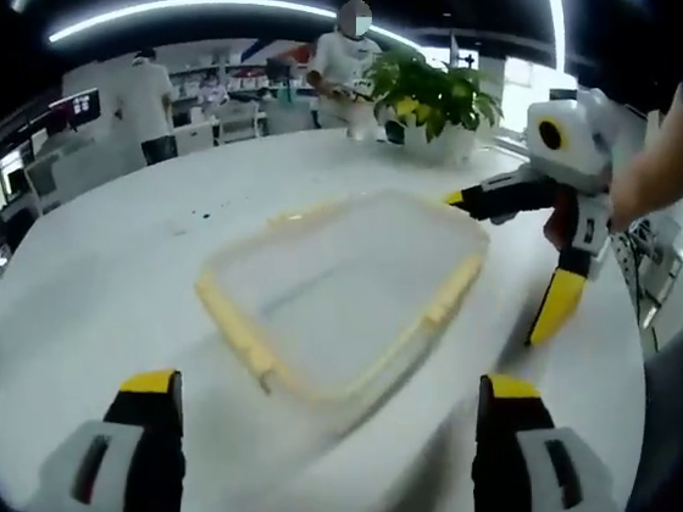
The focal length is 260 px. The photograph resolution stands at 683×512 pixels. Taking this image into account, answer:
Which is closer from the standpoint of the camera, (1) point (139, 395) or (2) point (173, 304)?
(1) point (139, 395)

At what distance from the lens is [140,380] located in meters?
0.069

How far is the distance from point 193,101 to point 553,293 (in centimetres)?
480.3

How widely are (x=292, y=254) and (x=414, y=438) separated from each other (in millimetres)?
197

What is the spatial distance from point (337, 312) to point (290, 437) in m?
0.101

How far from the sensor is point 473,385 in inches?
5.55

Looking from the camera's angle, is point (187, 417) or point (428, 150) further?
point (428, 150)

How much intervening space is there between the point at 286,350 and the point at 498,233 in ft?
1.059

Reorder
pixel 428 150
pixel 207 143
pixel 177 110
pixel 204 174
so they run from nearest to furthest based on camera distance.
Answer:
pixel 204 174 → pixel 428 150 → pixel 207 143 → pixel 177 110

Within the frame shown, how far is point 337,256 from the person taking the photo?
256 mm

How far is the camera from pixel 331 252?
26.0 centimetres

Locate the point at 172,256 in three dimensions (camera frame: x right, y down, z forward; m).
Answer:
(-0.187, 0.000, 0.242)

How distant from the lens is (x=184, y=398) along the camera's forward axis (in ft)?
0.401

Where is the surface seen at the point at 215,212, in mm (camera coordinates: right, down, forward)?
(-179, -62, 333)

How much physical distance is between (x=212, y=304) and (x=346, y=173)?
429 millimetres

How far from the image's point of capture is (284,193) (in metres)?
0.393

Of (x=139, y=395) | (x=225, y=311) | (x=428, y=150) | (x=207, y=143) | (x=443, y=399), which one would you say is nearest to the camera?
(x=139, y=395)

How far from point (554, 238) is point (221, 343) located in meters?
0.304

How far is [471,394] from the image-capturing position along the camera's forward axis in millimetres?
136

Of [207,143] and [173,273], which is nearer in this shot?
[173,273]

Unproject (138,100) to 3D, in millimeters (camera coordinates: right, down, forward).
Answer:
(-1553, -1210, 1239)

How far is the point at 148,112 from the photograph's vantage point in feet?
4.582

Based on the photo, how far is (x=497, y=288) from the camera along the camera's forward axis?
224mm
